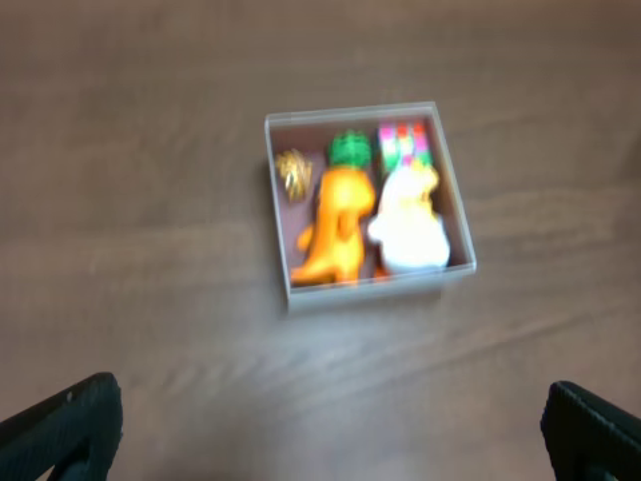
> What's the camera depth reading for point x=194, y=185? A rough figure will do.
53 cm
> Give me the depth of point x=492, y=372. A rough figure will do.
49 cm
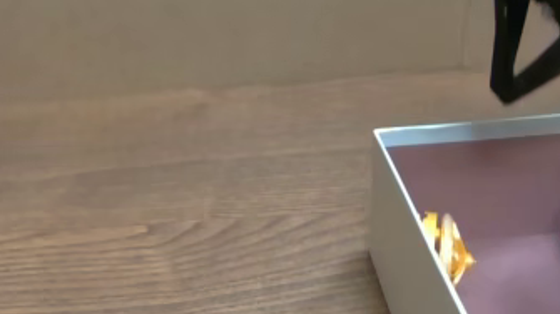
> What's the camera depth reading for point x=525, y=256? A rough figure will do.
35 cm
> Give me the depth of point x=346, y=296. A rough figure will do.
33 cm
